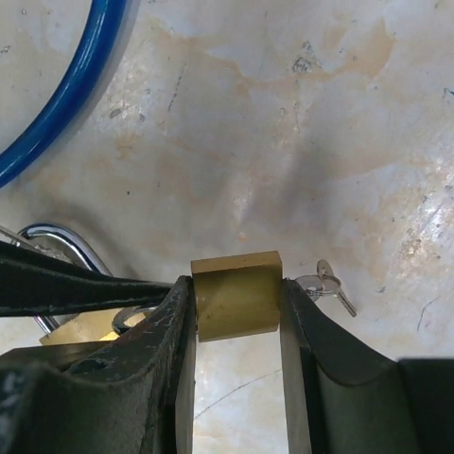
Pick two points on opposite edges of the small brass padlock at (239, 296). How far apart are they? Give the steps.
Physical size ~ 3.0 cm
Endpoints: (234, 255), (244, 336)
Size in pixels = sqrt((244 - 234)**2 + (336 - 255)**2) = 82 px
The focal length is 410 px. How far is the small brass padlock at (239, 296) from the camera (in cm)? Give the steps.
Depth = focal length * physical size / size in pixels = 410 * 3.0 / 82 = 15.0 cm
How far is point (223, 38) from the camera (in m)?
0.166
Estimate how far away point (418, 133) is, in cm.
16.0
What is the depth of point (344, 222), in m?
0.176
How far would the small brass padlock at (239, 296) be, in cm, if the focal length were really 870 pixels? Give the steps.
Depth = focal length * physical size / size in pixels = 870 * 3.0 / 82 = 31.8 cm
